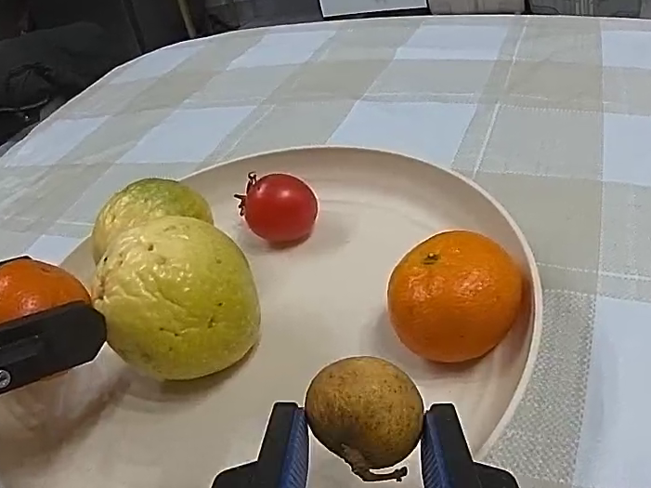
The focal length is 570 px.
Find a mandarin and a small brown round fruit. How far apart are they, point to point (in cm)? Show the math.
Mandarin: at (455, 296), depth ≈ 16.7 cm
Small brown round fruit: at (364, 410), depth ≈ 11.8 cm
Offset in the image plane ≈ 3.6 cm
Depth offset = 16.7 - 11.8 = 4.9 cm
Distance = √(offset in the image plane² + depth offset²) = √(3.6² + 4.9²) = 6.1 cm
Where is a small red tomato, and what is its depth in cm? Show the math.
Pixel: (280, 207)
Edges: (245, 189), (313, 227)
Size in pixels = √((313 - 245)² + (227 - 189)²) = 78 px
True size ≈ 3.4 cm
Distance from the camera = focal length × true size / size in pixels = 570 × 3.4 / 78 = 24.8 cm
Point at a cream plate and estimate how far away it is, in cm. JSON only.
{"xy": [113, 470], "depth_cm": 17.7}
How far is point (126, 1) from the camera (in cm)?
186.2
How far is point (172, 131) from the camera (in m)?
0.395
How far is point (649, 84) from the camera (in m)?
0.314
